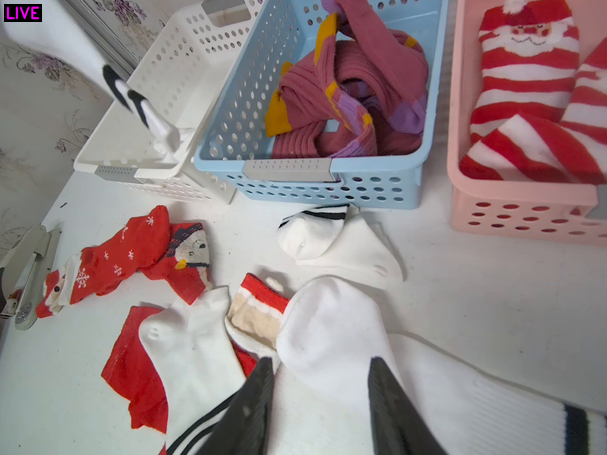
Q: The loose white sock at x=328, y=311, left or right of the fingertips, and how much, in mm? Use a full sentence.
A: The lateral offset of the loose white sock at x=328, y=311 from the gripper fingertips is 9 mm to the right.
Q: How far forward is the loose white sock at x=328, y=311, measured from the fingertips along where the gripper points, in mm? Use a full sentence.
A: The gripper's remaining advance to be level with the loose white sock at x=328, y=311 is 104 mm.
